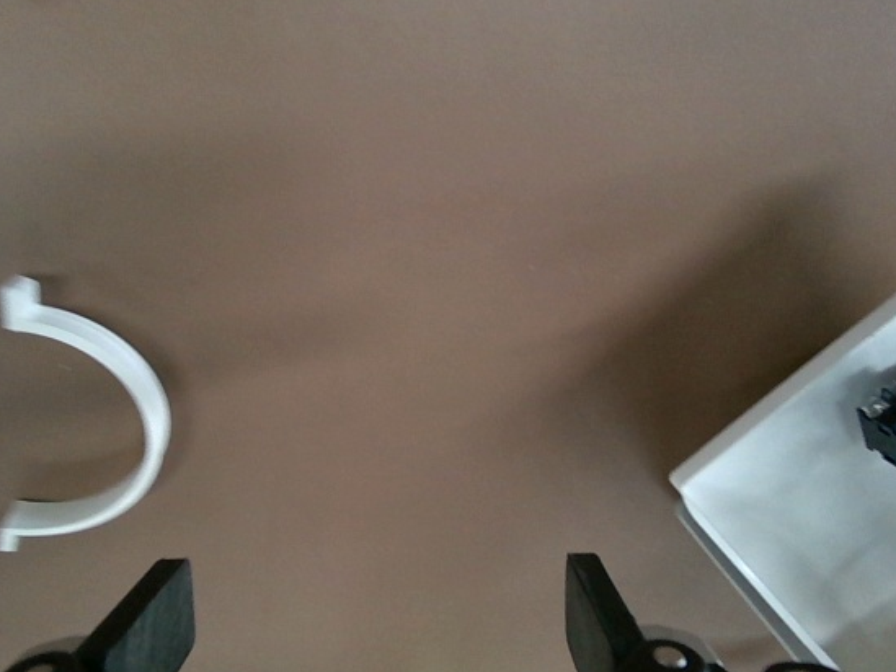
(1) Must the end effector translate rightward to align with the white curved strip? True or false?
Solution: false
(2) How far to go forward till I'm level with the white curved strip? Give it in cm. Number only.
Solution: 25.5
